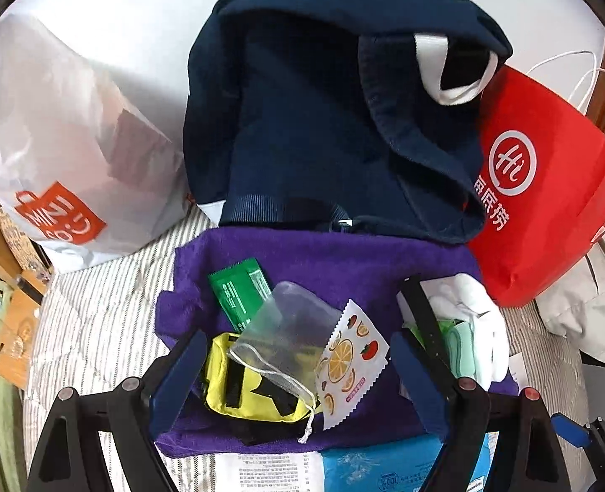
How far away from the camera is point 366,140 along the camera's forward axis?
28.7 cm

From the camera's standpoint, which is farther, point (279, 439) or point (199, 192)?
point (199, 192)

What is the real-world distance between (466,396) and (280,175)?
0.267m

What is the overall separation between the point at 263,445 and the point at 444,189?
1.064 ft

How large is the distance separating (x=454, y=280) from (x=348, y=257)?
0.120m

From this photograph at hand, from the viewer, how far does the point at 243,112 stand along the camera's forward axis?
26.6 centimetres

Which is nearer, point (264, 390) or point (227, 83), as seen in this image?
point (264, 390)

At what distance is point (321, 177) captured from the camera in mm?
294

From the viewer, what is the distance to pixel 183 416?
0.150 metres

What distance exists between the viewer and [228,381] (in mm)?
180

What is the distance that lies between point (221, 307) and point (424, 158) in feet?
0.818

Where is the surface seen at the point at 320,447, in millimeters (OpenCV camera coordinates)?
(14, 148, 146)

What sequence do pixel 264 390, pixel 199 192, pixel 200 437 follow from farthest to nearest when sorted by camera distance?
pixel 199 192
pixel 264 390
pixel 200 437

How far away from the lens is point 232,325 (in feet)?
0.741

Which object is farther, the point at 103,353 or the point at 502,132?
the point at 502,132

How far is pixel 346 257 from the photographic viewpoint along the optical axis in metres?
0.284

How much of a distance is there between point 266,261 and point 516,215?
0.301m

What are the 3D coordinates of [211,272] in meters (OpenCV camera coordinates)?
(-0.093, 0.026, 0.250)

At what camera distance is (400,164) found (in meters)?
0.289

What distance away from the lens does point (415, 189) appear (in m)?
0.292

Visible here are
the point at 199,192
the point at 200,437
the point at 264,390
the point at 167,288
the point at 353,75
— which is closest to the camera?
the point at 200,437

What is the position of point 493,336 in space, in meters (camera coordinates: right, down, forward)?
(0.184, 0.083, 0.185)

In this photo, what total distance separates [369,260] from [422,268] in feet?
0.236
